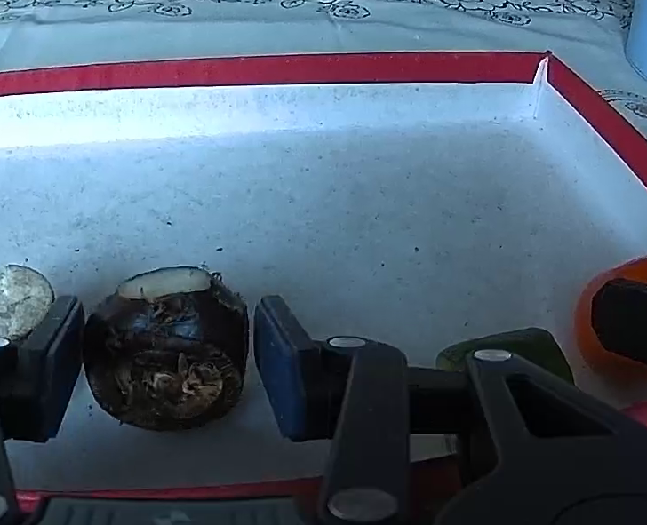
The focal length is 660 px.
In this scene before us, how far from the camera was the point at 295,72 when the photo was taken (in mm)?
276

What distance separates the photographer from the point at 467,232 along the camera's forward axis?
24.4 centimetres

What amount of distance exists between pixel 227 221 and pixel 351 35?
0.20m

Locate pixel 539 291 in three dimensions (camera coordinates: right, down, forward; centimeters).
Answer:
(7.5, 1.2, 22.3)

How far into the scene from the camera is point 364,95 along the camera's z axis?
28.7cm

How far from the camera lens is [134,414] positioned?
5.52 inches

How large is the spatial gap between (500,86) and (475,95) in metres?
0.01

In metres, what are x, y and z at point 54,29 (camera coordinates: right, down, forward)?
(-0.163, -0.142, 0.367)

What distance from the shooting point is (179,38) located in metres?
0.38

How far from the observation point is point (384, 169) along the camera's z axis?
0.27 m

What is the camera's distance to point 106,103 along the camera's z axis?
0.26 metres

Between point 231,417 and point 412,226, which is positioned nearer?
point 231,417

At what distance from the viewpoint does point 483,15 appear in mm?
442

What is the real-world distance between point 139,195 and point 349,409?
180mm

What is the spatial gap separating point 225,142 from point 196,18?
0.551ft

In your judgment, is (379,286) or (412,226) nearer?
(379,286)

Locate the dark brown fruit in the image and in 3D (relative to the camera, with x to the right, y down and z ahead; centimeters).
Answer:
(167,346), at (-3.2, 1.8, 13.4)

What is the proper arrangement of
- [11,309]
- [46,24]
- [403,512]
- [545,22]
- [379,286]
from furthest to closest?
[545,22], [46,24], [379,286], [11,309], [403,512]
